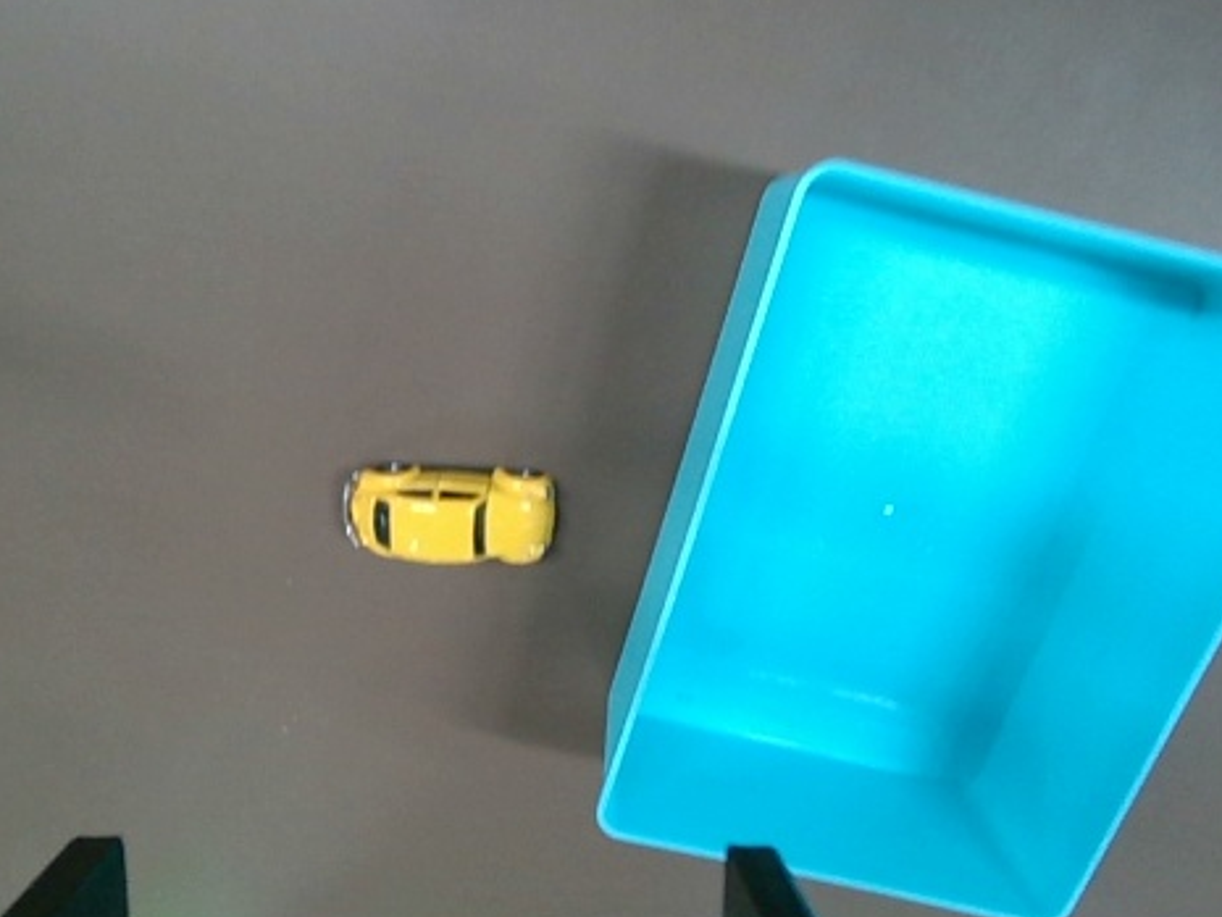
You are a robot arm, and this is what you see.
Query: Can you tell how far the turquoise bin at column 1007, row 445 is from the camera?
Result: 0.518 meters
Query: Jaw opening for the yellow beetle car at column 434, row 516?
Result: 0.049 meters
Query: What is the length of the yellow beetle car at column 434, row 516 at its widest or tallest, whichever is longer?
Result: 0.110 meters
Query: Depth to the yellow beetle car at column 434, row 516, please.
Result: 0.517 meters
